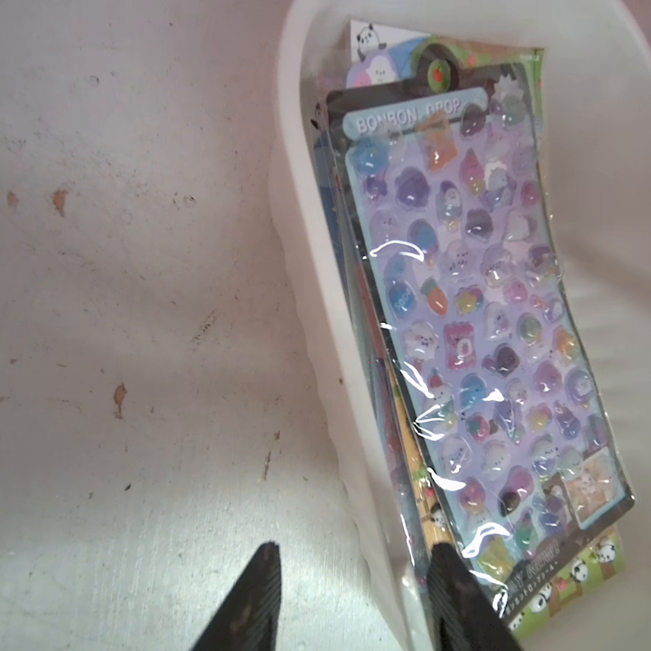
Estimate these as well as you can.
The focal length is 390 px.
Operator: Are the fingers to the left of the shallow white plastic box at column 614, row 643? (yes/no)
Robot: Yes
Operator: Looking at the photo, should the gripper move up or down to decrease its distance from the shallow white plastic box at column 614, row 643?
Robot: Down
